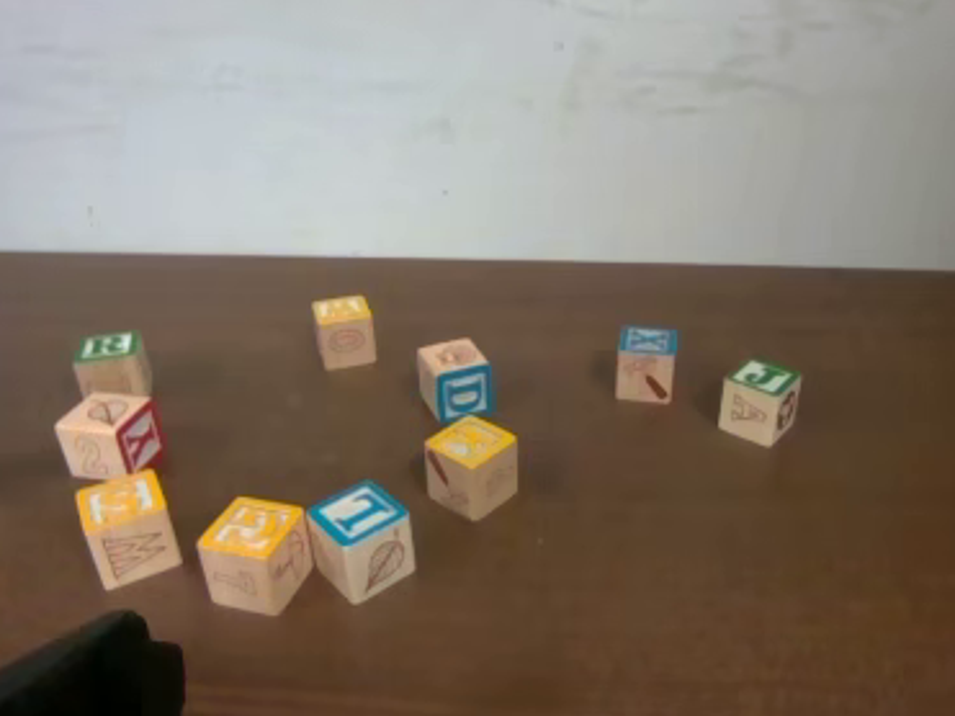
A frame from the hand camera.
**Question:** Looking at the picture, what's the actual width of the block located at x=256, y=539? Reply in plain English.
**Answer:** To fit around the block located at x=256, y=539, the fingers should spread 4.4 cm.

